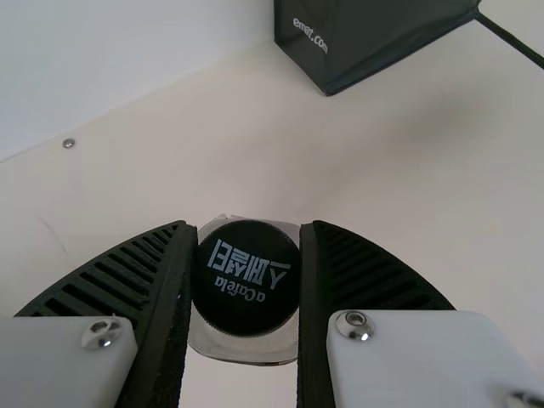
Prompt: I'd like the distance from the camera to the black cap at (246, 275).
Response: Approx. 10.9 cm

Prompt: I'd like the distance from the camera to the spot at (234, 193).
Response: Approx. 38.2 cm

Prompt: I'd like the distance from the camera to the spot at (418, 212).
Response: Approx. 36.9 cm

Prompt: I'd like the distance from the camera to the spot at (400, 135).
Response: Approx. 41.3 cm

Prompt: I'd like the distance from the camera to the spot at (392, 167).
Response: Approx. 39.4 cm

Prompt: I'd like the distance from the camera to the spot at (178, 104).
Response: Approx. 43.8 cm

